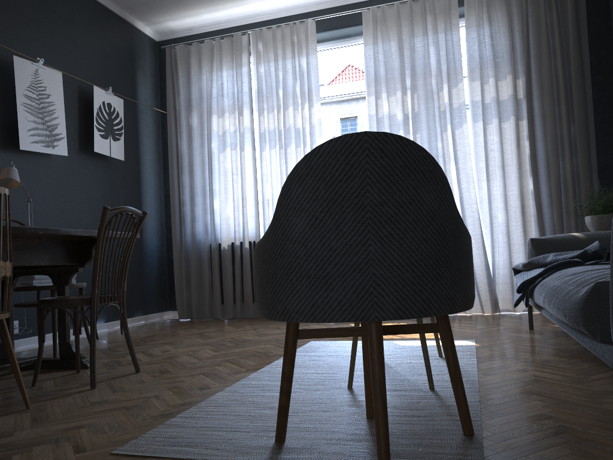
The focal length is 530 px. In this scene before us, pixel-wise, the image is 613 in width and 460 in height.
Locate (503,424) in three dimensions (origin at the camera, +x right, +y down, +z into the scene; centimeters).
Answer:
(58, 55, 157)

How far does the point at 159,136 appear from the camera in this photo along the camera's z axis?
5600 mm

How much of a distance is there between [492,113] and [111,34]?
351cm

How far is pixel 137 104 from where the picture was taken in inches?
207

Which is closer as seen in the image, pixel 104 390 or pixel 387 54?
pixel 104 390

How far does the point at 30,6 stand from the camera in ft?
13.1

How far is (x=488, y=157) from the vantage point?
14.6ft

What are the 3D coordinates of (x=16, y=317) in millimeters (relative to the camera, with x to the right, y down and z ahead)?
(-2019, 547, 3695)

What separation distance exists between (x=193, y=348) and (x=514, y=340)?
1947mm

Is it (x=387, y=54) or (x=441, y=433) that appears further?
(x=387, y=54)

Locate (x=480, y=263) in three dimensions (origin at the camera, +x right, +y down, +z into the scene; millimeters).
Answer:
(1446, 211, 4412)

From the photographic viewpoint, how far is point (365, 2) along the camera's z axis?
502cm

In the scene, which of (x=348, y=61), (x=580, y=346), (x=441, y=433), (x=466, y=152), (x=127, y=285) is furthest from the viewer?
(x=348, y=61)

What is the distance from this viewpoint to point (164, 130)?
221 inches

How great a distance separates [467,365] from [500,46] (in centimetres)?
312

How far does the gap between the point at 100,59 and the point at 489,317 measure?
13.1 feet

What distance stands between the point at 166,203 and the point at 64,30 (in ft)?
6.23

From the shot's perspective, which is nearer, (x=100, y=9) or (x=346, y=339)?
(x=346, y=339)

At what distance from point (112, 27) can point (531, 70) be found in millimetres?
3755

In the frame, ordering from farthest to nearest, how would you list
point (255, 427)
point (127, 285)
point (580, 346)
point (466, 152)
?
1. point (127, 285)
2. point (466, 152)
3. point (580, 346)
4. point (255, 427)

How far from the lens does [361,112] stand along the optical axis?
5216 millimetres

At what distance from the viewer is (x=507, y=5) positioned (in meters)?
4.46

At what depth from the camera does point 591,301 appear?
1593 millimetres
